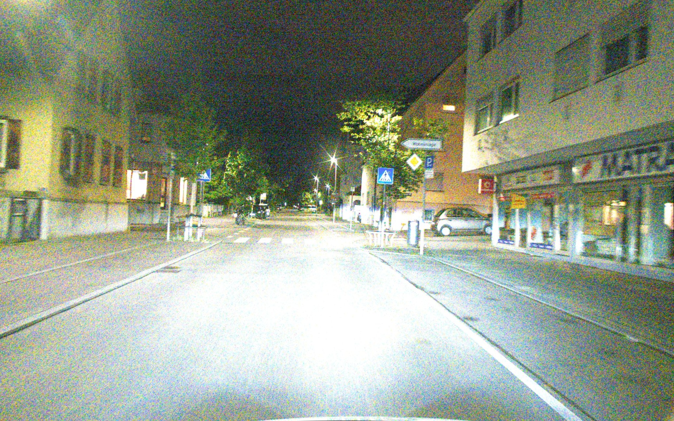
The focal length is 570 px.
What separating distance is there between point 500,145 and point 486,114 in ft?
8.33

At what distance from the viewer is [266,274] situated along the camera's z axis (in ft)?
41.8

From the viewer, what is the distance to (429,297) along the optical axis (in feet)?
32.5

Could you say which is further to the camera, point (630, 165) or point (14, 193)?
point (14, 193)

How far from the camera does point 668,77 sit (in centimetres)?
1125

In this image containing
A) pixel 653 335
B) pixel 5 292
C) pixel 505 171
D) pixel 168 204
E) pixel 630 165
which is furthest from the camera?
pixel 168 204

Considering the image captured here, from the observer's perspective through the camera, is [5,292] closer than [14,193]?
Yes

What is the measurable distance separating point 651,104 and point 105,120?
19.8m

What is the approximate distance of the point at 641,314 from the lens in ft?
27.8

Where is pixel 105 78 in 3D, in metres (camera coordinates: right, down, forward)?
(-9.52, -4.92, 22.77)

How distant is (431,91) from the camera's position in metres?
39.4

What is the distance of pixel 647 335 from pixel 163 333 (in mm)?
5973

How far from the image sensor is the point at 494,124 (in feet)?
68.4

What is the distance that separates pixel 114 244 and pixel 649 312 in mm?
15614

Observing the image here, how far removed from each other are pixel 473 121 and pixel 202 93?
36.3ft

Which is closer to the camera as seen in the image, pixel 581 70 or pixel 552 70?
pixel 581 70

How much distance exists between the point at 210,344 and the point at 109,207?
1976 centimetres

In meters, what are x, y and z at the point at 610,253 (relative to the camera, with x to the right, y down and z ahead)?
(7.85, 1.31, 16.60)

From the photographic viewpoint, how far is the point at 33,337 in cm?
640

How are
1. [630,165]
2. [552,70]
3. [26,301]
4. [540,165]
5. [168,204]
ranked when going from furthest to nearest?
[168,204] > [540,165] > [552,70] > [630,165] > [26,301]

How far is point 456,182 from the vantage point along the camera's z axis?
3942cm

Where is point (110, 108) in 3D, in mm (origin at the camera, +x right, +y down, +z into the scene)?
(-9746, -3926, 23773)

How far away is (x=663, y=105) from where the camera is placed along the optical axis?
11.4 meters
